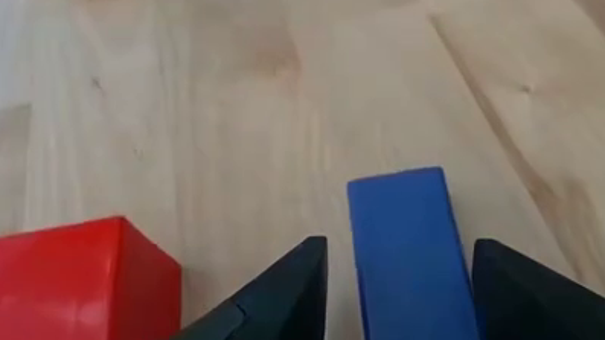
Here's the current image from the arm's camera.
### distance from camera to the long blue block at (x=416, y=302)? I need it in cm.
About 10.2 cm

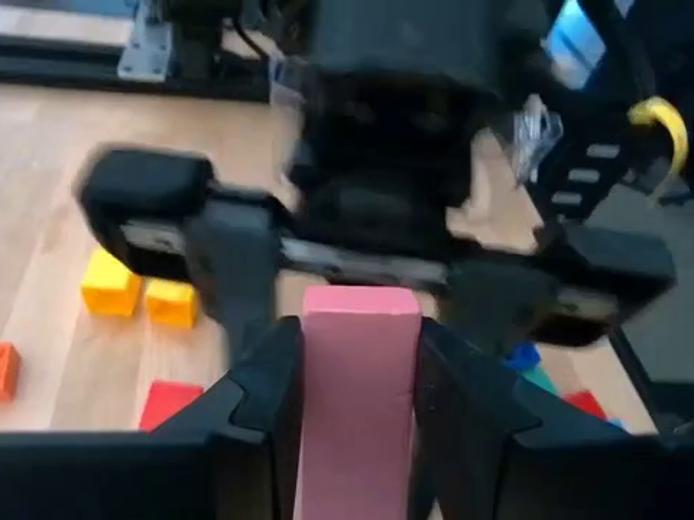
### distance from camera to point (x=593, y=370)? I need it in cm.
About 38.4 cm

